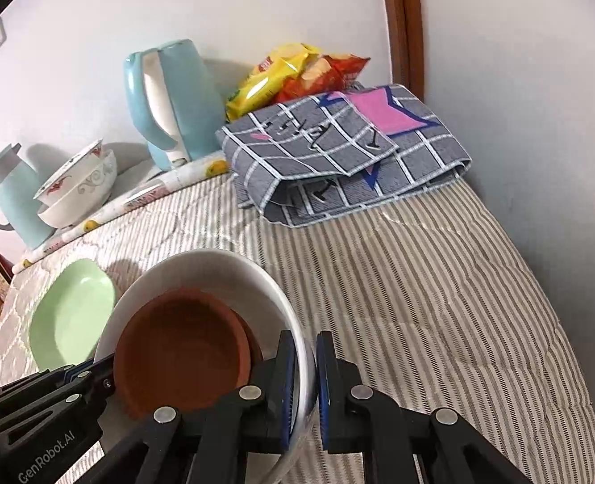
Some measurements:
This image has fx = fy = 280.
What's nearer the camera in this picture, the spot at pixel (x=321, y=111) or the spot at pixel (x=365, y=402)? That's the spot at pixel (x=365, y=402).
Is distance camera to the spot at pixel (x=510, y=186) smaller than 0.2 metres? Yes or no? No.
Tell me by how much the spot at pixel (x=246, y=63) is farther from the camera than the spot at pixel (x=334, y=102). Depth difference is 0.126 metres.
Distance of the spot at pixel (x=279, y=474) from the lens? Somewhere near 0.064 metres.
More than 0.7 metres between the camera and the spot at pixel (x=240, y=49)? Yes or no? No.
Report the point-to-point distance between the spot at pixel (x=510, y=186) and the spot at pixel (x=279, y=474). Roughly 0.454 metres.
